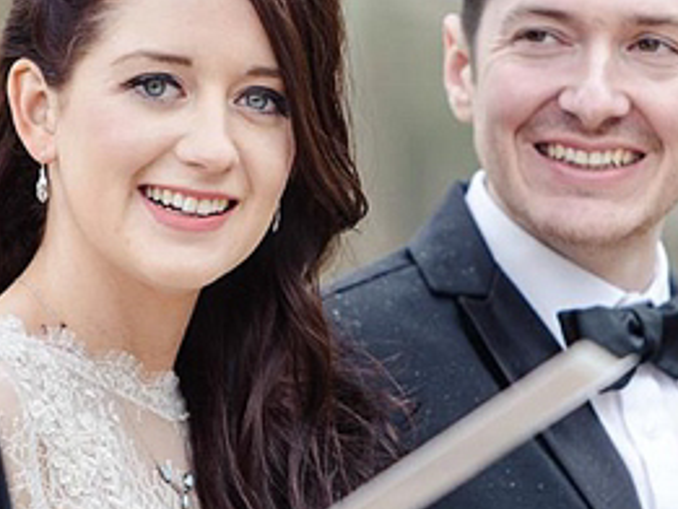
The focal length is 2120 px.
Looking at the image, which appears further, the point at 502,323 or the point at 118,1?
the point at 502,323

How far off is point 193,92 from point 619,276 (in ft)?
4.06

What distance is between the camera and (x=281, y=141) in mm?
3321

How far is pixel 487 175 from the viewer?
4.16m

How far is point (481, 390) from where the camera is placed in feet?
12.7

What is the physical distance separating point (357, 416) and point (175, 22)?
0.82m

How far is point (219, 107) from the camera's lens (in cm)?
325

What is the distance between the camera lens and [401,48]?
10347 mm

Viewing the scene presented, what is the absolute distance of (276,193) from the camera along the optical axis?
11.0ft

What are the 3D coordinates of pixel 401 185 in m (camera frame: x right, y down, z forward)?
(0.34, -0.37, 11.37)

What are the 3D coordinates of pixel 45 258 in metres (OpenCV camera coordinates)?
(-0.48, 0.01, 3.48)

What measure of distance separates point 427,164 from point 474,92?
23.7ft

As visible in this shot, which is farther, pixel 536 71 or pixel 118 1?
pixel 536 71

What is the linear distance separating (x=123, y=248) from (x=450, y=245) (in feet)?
3.23

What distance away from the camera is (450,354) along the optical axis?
3905mm

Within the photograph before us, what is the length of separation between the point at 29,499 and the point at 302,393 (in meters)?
0.57

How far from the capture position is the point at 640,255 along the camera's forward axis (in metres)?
4.20

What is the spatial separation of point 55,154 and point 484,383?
946mm

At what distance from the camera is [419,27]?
33.6ft

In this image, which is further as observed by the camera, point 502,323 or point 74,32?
point 502,323

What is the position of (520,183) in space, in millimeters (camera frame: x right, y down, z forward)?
(350, -137, 4072)
